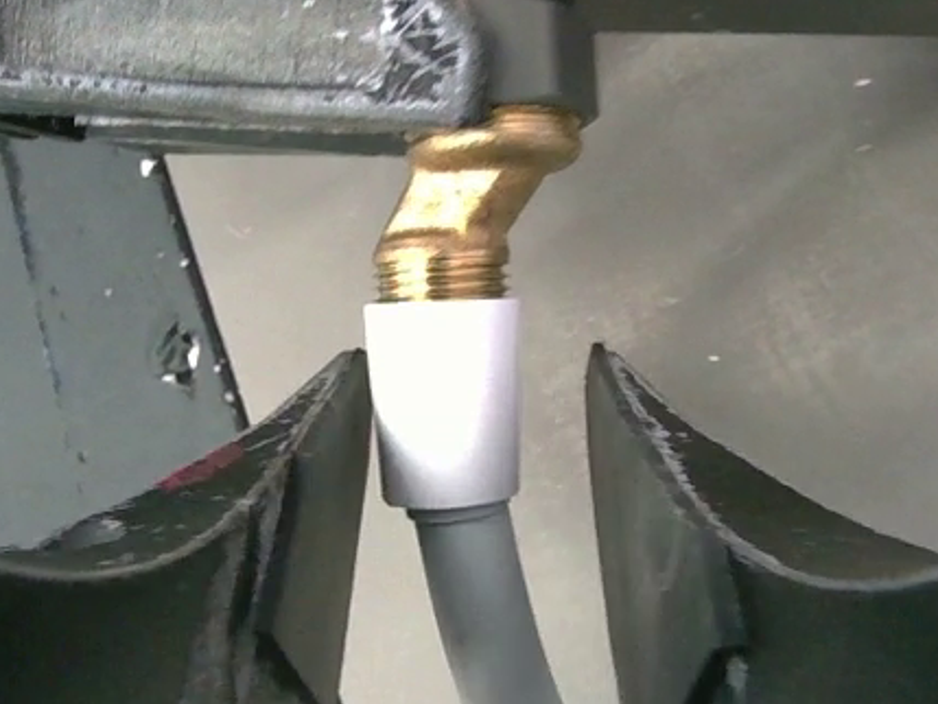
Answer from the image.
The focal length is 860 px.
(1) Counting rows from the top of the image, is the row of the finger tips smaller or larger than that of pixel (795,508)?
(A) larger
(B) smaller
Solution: (B) smaller
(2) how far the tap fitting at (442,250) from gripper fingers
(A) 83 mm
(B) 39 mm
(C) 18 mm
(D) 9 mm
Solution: (B) 39 mm
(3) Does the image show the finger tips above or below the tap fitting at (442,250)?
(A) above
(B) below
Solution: (B) below
